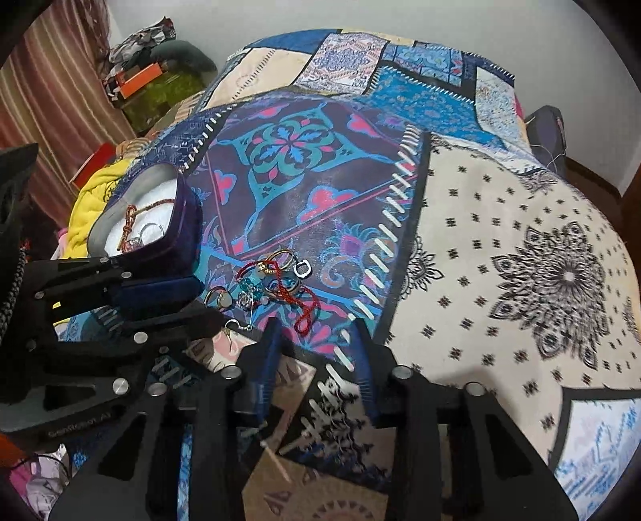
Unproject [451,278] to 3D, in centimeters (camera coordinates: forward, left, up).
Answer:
(13.0, -8.2, -0.8)

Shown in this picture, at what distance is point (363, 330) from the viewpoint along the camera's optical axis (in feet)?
0.35

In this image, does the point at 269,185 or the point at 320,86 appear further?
the point at 320,86

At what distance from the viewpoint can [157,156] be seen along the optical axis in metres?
0.23

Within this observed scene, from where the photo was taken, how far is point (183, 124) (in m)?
0.25

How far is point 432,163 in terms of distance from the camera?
0.503ft

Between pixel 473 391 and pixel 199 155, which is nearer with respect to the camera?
pixel 473 391

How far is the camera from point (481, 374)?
0.09 meters

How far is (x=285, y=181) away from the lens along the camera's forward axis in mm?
171

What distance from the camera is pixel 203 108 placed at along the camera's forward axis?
1.394 feet

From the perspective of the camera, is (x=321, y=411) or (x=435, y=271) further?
(x=435, y=271)

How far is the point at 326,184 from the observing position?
6.41 inches

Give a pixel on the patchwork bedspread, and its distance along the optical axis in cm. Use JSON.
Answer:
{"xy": [501, 241], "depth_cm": 12.9}

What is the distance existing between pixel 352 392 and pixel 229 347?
70 mm

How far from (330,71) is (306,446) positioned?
1.970 ft

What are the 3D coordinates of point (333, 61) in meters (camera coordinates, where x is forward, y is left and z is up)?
(0.431, -0.050, 0.474)

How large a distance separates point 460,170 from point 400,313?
0.11 meters

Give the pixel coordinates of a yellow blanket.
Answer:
(92,200)

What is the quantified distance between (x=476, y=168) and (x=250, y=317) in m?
0.19
